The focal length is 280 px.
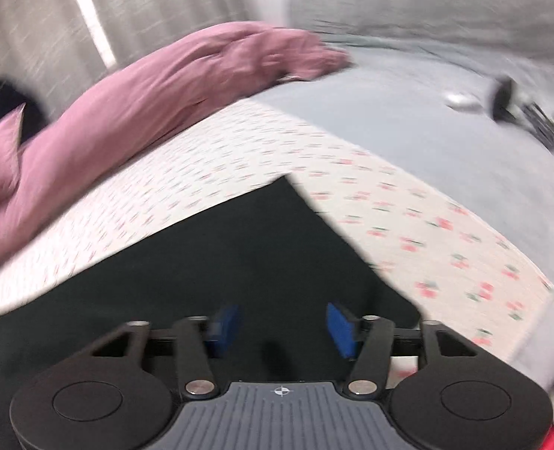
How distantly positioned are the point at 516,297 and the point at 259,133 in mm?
428

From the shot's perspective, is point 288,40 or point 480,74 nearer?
point 480,74

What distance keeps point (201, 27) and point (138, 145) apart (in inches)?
72.15

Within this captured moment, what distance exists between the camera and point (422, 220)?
20.8 cm

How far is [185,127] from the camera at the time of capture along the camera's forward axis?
2.152 feet

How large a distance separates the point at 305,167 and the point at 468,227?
196mm

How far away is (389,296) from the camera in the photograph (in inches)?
6.55

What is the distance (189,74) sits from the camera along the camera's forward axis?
0.612m

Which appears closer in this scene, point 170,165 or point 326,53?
point 170,165

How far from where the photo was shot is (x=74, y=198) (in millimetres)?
589

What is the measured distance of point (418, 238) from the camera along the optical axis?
0.641 ft

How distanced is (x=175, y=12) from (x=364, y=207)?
2.350m

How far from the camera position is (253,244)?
24.1cm

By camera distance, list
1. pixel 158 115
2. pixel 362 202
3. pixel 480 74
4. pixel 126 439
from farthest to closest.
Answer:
pixel 158 115 > pixel 480 74 > pixel 362 202 > pixel 126 439

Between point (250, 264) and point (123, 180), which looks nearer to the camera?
point (250, 264)

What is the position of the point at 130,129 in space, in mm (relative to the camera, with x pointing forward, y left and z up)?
(581, 359, 238)

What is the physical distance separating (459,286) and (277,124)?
0.396m

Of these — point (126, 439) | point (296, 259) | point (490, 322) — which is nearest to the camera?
point (126, 439)

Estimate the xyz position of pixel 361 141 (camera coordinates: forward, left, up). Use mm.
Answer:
(334, -108, 108)

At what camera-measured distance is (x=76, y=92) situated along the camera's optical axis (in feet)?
5.368

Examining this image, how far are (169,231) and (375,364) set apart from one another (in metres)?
0.286

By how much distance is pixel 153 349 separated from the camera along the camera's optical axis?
0.075 m

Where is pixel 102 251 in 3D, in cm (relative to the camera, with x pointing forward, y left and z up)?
(33.8, 24.9, -3.4)
